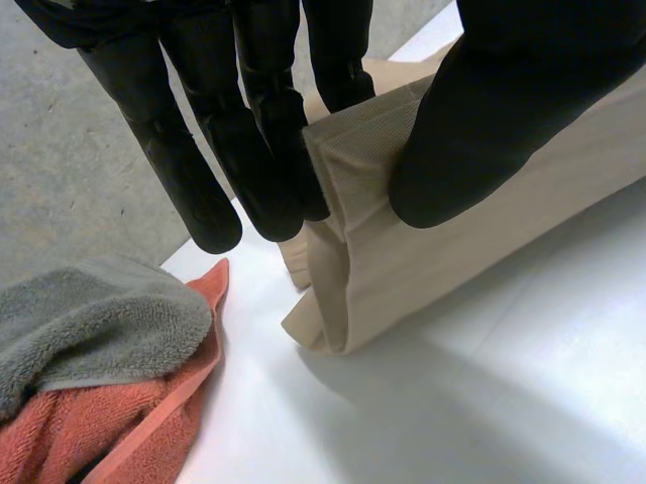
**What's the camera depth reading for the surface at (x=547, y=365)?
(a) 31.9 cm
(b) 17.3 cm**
b

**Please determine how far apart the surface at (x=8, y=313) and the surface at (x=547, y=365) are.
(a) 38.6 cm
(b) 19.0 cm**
a

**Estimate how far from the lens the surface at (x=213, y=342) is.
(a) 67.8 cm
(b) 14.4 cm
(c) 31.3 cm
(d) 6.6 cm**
c

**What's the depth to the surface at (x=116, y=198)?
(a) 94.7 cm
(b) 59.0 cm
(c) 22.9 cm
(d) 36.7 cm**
b

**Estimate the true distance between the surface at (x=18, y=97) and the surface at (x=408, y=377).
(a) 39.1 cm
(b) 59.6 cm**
b

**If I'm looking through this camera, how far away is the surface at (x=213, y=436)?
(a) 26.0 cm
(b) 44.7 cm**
a

